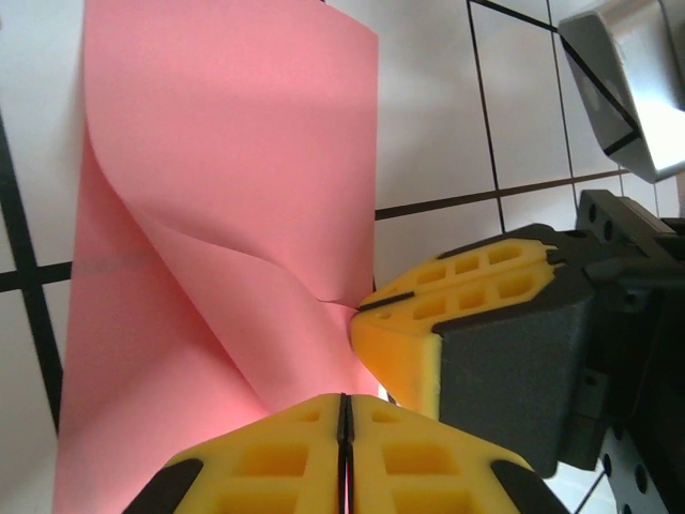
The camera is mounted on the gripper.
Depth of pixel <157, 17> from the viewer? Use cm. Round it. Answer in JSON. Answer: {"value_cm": 11}
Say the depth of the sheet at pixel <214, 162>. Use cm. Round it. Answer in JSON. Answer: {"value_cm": 12}
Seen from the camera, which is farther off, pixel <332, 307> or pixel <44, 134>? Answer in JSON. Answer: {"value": "pixel <332, 307>"}
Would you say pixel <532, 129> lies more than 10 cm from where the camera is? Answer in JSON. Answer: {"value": true}
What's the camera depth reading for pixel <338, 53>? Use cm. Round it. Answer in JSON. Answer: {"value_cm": 15}
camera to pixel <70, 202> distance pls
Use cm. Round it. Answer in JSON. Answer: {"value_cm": 10}
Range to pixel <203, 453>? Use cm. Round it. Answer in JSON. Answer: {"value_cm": 7}
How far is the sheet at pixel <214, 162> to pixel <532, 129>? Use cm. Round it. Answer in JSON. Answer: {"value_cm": 20}
